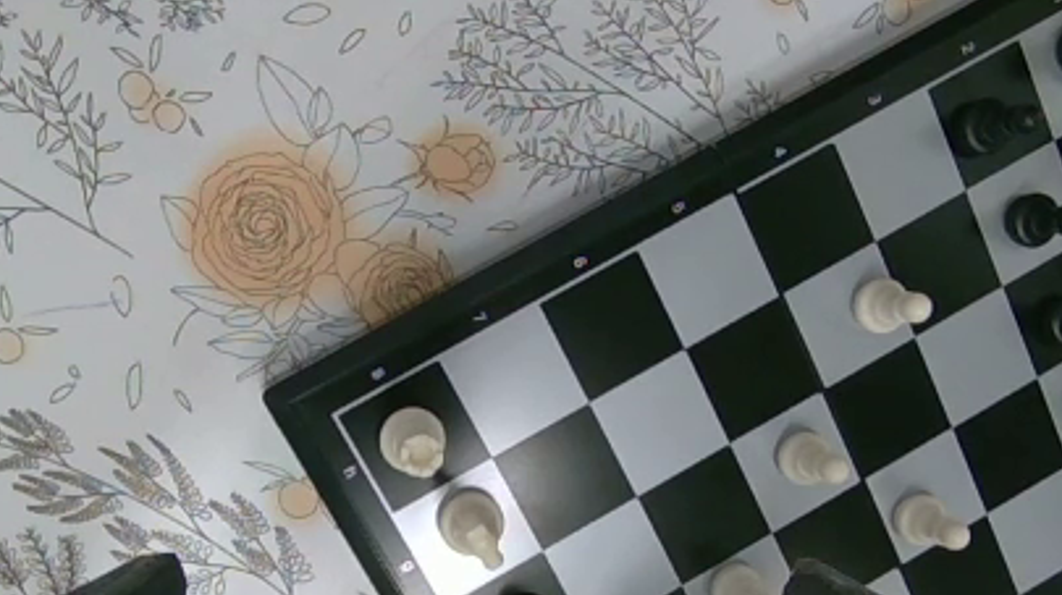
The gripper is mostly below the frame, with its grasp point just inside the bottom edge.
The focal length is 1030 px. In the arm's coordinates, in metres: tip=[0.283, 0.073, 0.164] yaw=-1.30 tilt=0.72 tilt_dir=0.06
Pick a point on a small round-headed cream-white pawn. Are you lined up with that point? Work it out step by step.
Small round-headed cream-white pawn: at (413, 436)
Going straight down, the gripper lands at: (392, 439)
Offset right in the picture ≈ 0.004 m
Offset up in the picture ≈ 0.002 m
Picture right, in the arm's axes = (cos(yaw), sin(yaw)) = (cos(-1.30), sin(-1.30)) = (0.267, -0.964)
Picture up, in the arm's axes = (-sin(yaw), cos(yaw)) = (0.964, 0.267)
Move = offset right × picture right + offset up × picture up = 0.004 × (0.267, -0.964) + 0.002 × (0.964, 0.267) = (0.003, -0.003) m
Target = tip + move = (0.283, 0.073) + (0.003, -0.003) = (0.286, 0.070) m
Distance to move = √(0.003² + (-0.003)²) = 0.004 m
Lined up (within 0.02 m)? 0.004 < 0.02, so yes
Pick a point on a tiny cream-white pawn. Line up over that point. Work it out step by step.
Tiny cream-white pawn: at (885, 305)
Going straight down, the gripper lands at: (392, 439)
Offset right in the picture ≈ 0.139 m
Offset up in the picture ≈ 0.038 m
Picture right, in the arm's axes = (cos(yaw), sin(yaw)) = (cos(-1.30), sin(-1.30)) = (0.267, -0.964)
Picture up, in the arm's axes = (-sin(yaw), cos(yaw)) = (0.964, 0.267)
Move = offset right × picture right + offset up × picture up = 0.139 × (0.267, -0.964) + 0.038 × (0.964, 0.267) = (0.074, -0.124) m
Target = tip + move = (0.283, 0.073) + (0.074, -0.124) = (0.357, -0.051) m
Distance to move = √(0.074² + (-0.124)²) = 0.144 m
Lined up before moving (within 0.02 m)? 0.144 ≥ 0.02, so no
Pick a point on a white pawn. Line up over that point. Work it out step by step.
White pawn: at (924, 522)
Going straight down, the gripper lands at: (392, 439)
Offset right in the picture ≈ 0.159 m
Offset up in the picture ≈ -0.026 m
Picture right, in the arm's axes = (cos(yaw), sin(yaw)) = (cos(-1.30), sin(-1.30)) = (0.267, -0.964)
Picture up, in the arm's axes = (-sin(yaw), cos(yaw)) = (0.964, 0.267)
Move = offset right × picture right + offset up × picture up = 0.159 × (0.267, -0.964) + (-0.026) × (0.964, 0.267) = (0.017, -0.160) m
Target = tip + move = (0.283, 0.073) + (0.017, -0.160) = (0.300, -0.087) m
Distance to move = √(0.017² + (-0.160)²) = 0.161 m
Lined up before moving (within 0.02 m)? 0.161 ≥ 0.02, so no
